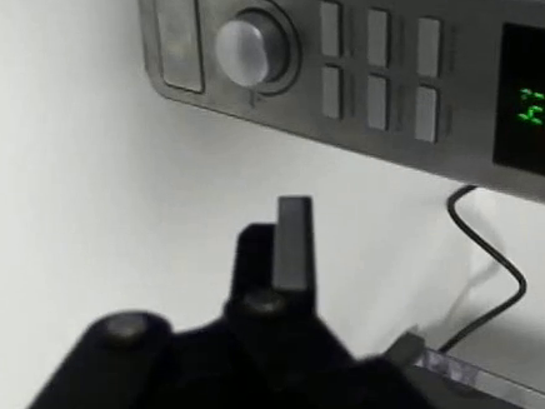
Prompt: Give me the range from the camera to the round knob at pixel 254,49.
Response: about 35.8 centimeters

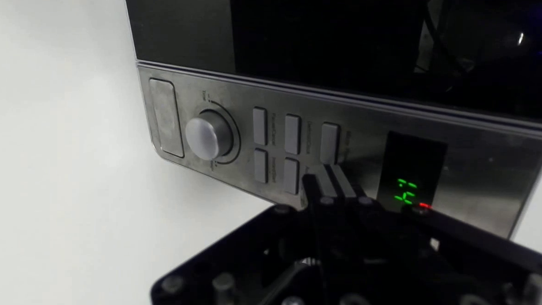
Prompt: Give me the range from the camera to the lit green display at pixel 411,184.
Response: about 14.6 centimeters

